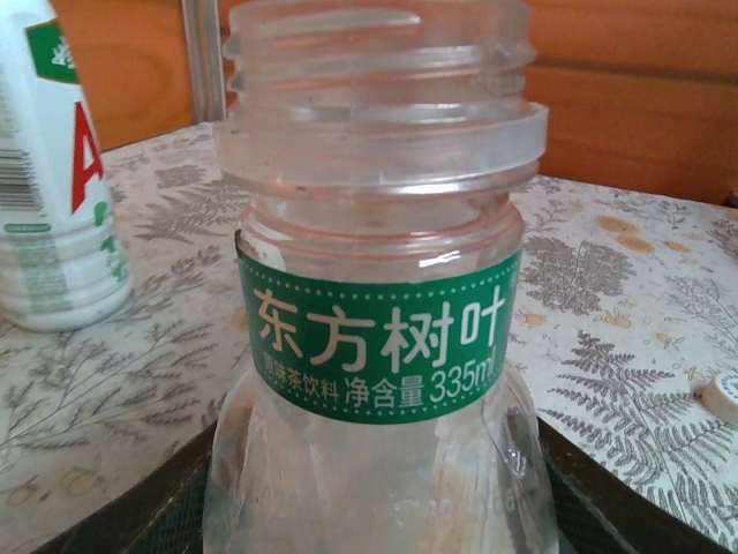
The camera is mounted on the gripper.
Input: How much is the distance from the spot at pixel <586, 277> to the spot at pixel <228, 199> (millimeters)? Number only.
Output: 314
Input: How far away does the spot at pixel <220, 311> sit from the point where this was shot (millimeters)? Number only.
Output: 270
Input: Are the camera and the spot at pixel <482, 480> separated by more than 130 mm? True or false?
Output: false
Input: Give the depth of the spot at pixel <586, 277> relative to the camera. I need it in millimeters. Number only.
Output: 336
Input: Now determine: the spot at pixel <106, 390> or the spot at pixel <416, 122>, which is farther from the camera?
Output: spot at pixel <106, 390>
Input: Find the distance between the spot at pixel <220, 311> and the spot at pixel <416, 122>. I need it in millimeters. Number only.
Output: 231
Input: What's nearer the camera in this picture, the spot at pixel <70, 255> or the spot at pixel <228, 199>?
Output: spot at pixel <70, 255>
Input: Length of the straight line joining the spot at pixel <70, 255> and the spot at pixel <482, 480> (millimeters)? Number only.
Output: 230
